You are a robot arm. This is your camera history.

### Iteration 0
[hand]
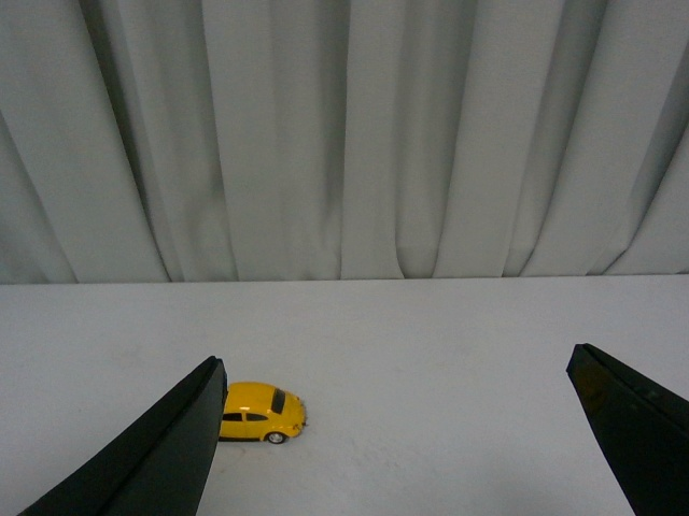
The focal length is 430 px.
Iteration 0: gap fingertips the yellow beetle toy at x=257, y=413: 28.2 cm

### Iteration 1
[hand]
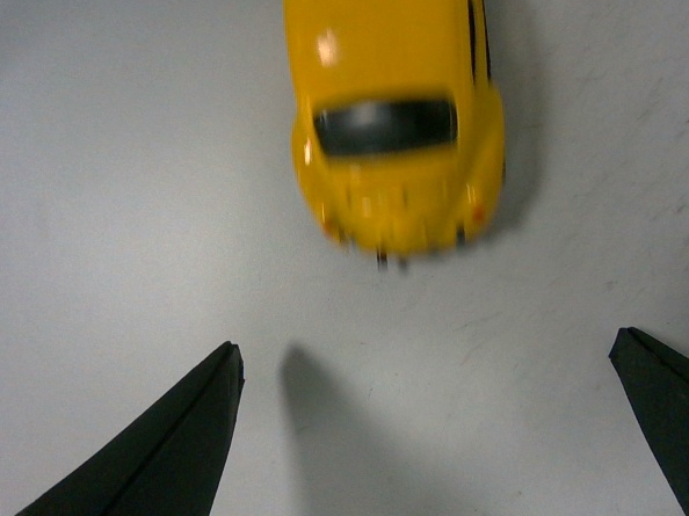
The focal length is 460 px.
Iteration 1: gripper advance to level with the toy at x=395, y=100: 0.7 cm
